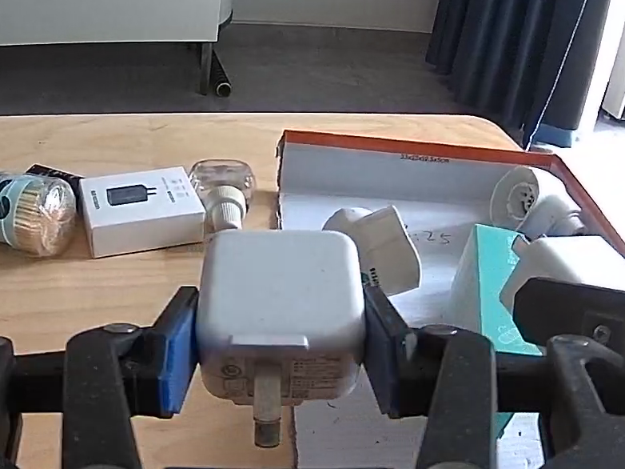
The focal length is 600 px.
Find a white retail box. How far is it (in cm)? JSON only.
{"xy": [135, 210], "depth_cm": 36.5}
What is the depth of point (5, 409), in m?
0.08
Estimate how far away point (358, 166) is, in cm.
43.9
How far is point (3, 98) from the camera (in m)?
1.34
